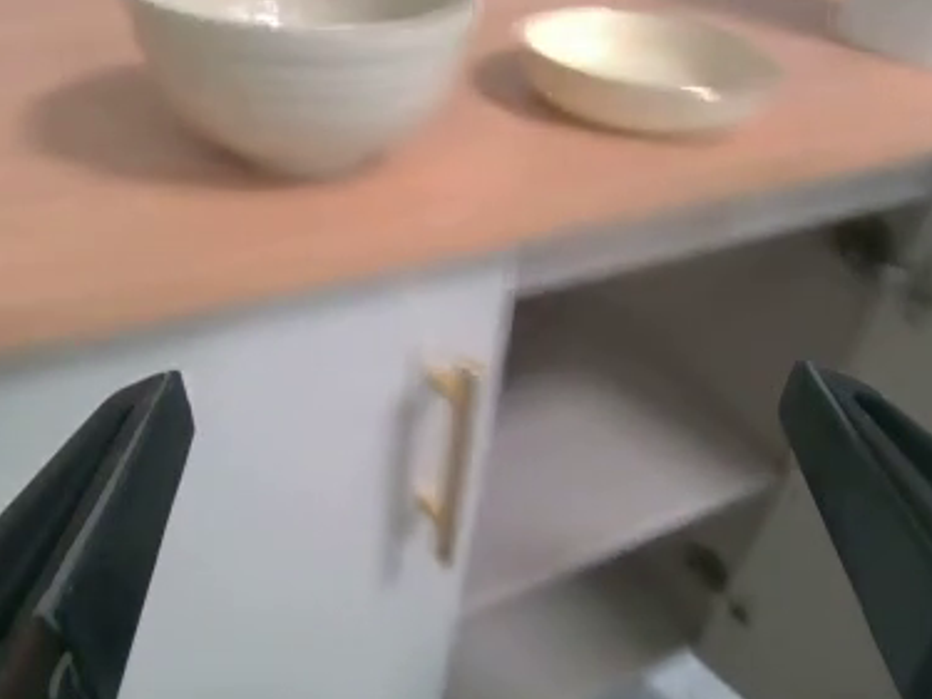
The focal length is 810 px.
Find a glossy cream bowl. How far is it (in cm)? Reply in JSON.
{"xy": [301, 60], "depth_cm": 28.6}
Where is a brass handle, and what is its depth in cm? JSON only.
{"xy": [451, 379], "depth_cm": 39.4}
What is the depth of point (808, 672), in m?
0.843
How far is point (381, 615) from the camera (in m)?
0.523
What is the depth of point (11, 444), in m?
0.293
